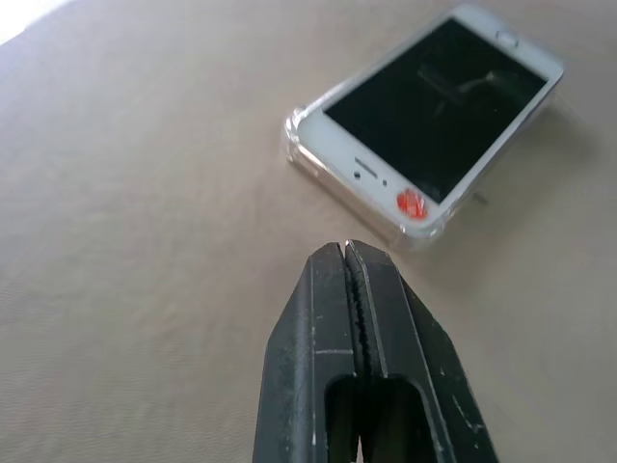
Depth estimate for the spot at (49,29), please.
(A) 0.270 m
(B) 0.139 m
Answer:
B
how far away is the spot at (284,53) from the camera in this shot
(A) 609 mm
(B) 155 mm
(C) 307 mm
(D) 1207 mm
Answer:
B
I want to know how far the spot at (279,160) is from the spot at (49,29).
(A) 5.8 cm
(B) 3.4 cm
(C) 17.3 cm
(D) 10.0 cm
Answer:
D
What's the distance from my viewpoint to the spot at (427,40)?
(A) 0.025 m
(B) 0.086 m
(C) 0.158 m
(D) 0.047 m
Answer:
C
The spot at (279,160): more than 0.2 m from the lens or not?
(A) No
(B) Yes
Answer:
A
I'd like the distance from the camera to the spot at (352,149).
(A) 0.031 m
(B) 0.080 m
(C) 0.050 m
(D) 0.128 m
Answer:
D
